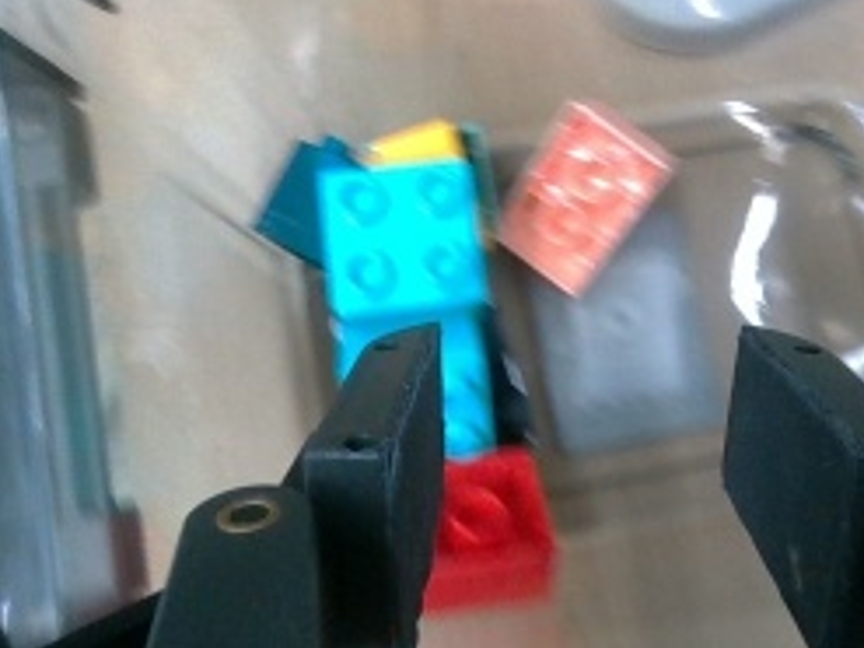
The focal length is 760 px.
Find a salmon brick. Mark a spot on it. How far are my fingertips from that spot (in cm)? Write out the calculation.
Where the fingertips would meet: at (573, 397), depth ≈ 11.2 cm
Salmon brick: at (585, 197), depth ≈ 22.0 cm
Ahead = object depth − fingertip depth = 22.0 − 11.2 = 10.8 cm
Right of the fingertips ≈ 1.2 cm
Down from the fingertips ≈ -5.1 cm
Total distance = √(ahead² + right² + down²) = √(10.8² + 1.2² + (-5.1)²) = 12.0 cm
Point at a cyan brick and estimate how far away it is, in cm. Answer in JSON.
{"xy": [407, 239], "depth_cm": 18.3}
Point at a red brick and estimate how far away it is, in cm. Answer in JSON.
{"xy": [487, 530], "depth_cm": 16.6}
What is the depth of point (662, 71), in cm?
25.2
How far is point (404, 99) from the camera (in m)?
0.250
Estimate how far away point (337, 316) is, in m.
0.183
